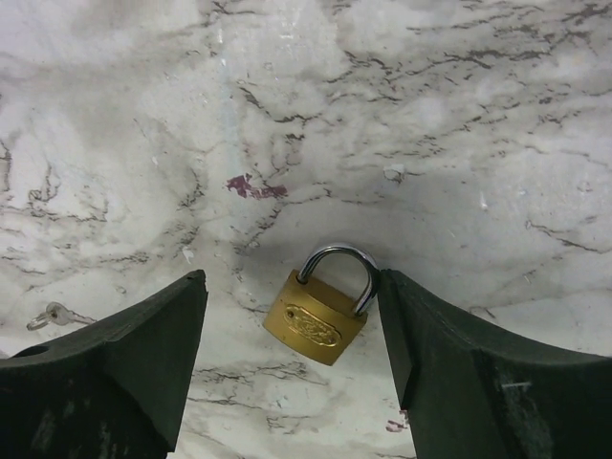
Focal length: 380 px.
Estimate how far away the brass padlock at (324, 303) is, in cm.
16.6
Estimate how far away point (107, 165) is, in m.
0.17
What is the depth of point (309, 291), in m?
0.16
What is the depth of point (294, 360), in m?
0.19
